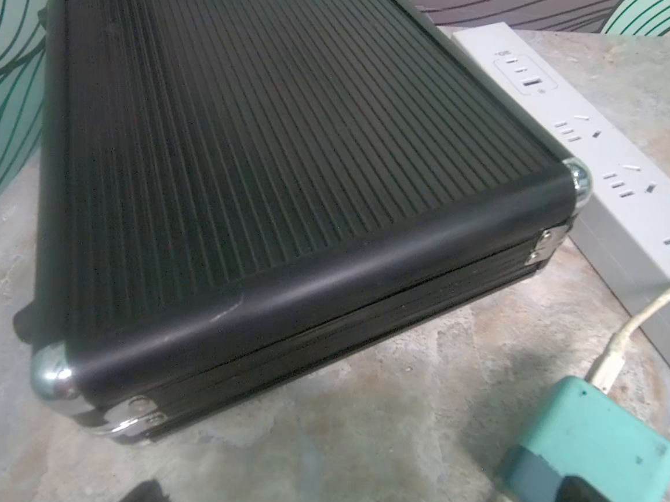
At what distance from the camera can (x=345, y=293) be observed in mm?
137

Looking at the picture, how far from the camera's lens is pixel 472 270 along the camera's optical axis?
0.16 metres

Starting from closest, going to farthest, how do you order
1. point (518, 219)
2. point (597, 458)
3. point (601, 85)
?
point (597, 458) → point (518, 219) → point (601, 85)

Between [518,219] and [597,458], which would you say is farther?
[518,219]

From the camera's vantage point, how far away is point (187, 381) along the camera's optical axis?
0.14m

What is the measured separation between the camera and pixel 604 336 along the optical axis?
0.18m

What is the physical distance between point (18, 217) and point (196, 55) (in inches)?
5.83

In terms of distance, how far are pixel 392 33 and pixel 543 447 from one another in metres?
0.21

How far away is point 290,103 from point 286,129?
0.062ft

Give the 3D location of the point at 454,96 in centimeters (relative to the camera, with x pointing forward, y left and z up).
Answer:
(19.5, -6.0, 7.1)

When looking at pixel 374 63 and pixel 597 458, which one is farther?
pixel 374 63

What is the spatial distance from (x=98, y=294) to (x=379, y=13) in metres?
0.21

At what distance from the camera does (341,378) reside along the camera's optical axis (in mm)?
174

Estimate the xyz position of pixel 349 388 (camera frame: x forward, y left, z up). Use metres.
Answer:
(0.172, -0.007, -0.058)

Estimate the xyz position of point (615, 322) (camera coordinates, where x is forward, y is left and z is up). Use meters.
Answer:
(0.184, -0.140, -0.034)

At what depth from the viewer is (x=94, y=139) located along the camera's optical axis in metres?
0.19

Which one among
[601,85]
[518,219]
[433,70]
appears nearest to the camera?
[518,219]

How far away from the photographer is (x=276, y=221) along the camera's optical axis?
155 mm

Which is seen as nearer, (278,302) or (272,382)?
(278,302)

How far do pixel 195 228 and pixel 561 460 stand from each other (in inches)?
5.98

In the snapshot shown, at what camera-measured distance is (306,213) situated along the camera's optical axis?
15.6 centimetres

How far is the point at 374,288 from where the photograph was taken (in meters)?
0.14

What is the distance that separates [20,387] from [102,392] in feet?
0.34
